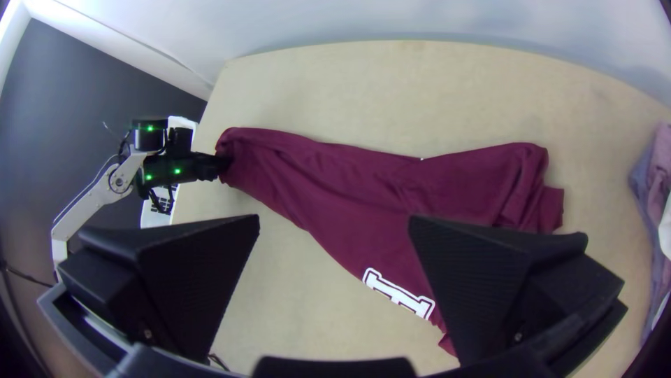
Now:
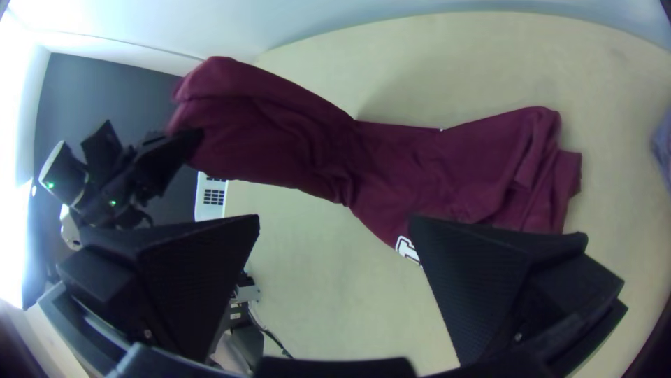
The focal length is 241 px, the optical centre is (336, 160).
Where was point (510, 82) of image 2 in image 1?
[497, 117]
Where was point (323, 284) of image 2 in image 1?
[278, 313]
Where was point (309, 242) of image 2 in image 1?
[263, 267]
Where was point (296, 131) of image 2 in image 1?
moved
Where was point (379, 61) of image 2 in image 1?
[360, 82]
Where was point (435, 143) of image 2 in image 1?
[414, 172]
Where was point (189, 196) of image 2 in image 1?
[136, 200]
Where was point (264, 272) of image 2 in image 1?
hidden
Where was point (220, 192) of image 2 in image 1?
[168, 201]
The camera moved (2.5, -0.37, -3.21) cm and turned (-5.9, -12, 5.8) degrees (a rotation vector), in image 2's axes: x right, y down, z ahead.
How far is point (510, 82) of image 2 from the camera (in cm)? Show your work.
In image 1: (497, 117)
Lens distortion: too large to triangulate
Depth ~ 22.2 cm
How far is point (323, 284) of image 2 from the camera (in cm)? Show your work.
In image 1: (278, 313)
Lens distortion: too large to triangulate
Depth ~ 39.8 cm
